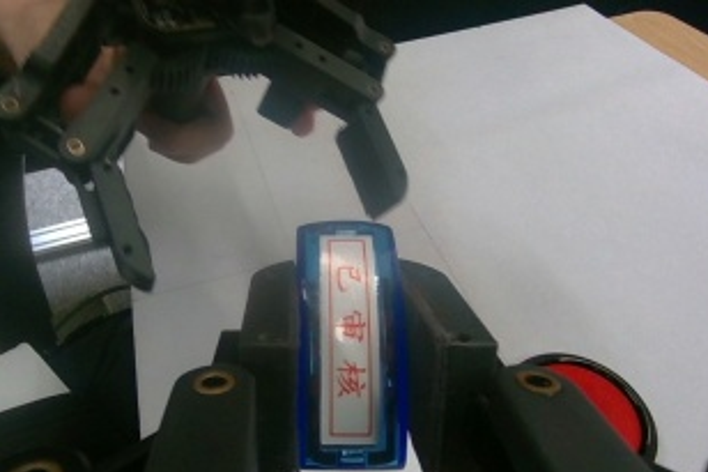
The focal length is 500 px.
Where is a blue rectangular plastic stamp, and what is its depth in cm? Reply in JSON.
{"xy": [352, 332], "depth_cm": 9.0}
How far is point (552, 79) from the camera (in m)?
0.443
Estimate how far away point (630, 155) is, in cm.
37.4
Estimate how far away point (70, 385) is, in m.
0.372
